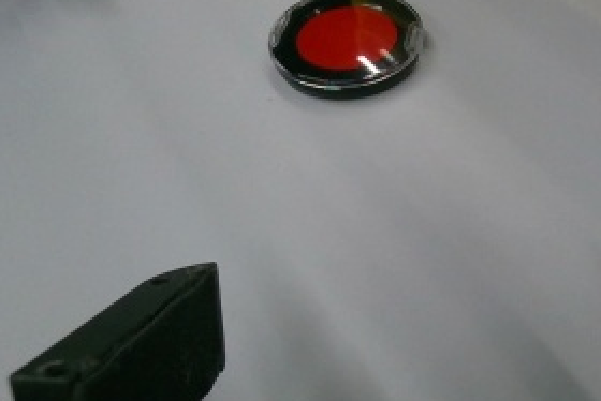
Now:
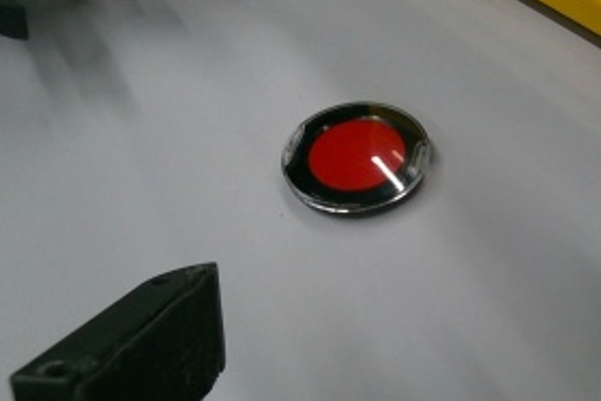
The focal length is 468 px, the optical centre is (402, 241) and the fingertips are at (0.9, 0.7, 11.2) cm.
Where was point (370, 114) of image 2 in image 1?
[361, 2]
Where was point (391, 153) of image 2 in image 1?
[383, 38]
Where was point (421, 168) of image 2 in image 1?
[415, 47]
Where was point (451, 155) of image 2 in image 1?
[446, 43]
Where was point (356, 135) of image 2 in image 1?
[346, 21]
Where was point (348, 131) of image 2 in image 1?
[338, 18]
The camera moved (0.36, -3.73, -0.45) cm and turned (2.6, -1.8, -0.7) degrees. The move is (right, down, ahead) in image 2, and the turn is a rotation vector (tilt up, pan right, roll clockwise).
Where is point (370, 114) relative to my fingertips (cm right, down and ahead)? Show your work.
Match in image 1: (361, 2)
Lens distortion: small
Without the rotation = (361, 2) rotated by (-2.6, 1.8, 0.7) degrees = (379, 28)
Parallax in y = 28 - 114 = -86 px
Pixels from centre = 28 - 241 = -213 px
Depth = (focal length * move down - pixels from centre * move ahead) / parallax = (468 * (-3.73) - (-213) * (-0.45)) / (-86) = (-1745.64 - 95.85) / (-86) = -1841.49 / (-86) = 21.4 cm
Right of the camera = (x - centre x) * depth / focal length = (370 - 402) * 21.4 / 468 = -1.5 cm
Down from the camera = (y - centre y) * depth / focal length = (114 - 241) * 21.4 / 468 = -5.8 cm
Offset = (right, down, depth) - fingertips = (-1.5, -5.8, 21.4) - (0.9, 0.7, 11.2) = (-2.4, -6.5, 10.2) cm
Between the fingers? no
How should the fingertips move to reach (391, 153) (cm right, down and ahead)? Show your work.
Match in image 1: (383, 38)
Lens distortion: small
Without the rotation = (383, 38) rotated by (-2.6, 1.8, 0.7) degrees = (400, 63)
Parallax in y = 63 - 153 = -90 px
Pixels from centre = 63 - 241 = -178 px
Depth = (focal length * move down - pixels from centre * move ahead) / parallax = (468 * (-3.73) - (-178) * (-0.45)) / (-90) = (-1745.64 - 80.1) / (-90) = -1825.74 / (-90) = 20.3 cm
Right of the camera = (x - centre x) * depth / focal length = (391 - 402) * 20.3 / 468 = -0.5 cm
Down from the camera = (y - centre y) * depth / focal length = (153 - 241) * 20.3 / 468 = -3.8 cm
Offset = (right, down, depth) - fingertips = (-0.5, -3.8, 20.3) - (0.9, 0.7, 11.2) = (-1.4, -4.5, 9.1) cm
Between the fingers? no
